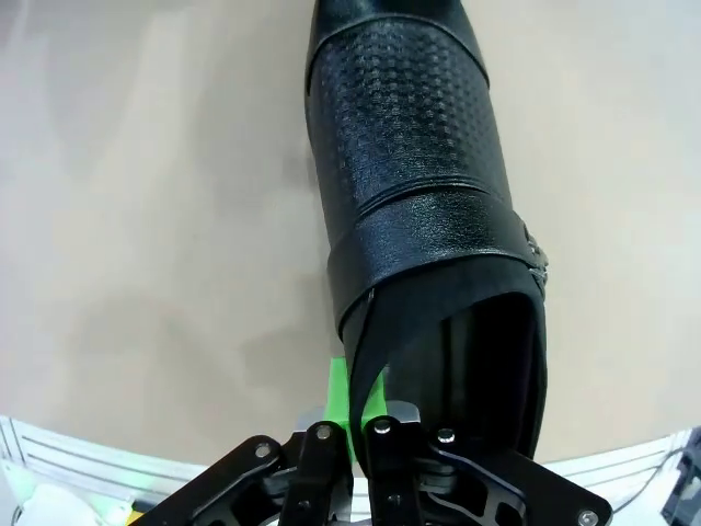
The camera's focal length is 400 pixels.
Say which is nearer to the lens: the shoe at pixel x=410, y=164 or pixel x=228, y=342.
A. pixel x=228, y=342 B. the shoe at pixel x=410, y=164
B
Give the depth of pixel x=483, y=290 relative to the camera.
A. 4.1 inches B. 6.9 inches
A
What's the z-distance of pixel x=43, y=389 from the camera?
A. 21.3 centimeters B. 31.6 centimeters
A
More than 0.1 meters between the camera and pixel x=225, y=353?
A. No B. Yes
B
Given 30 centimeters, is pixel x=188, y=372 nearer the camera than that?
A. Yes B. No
A
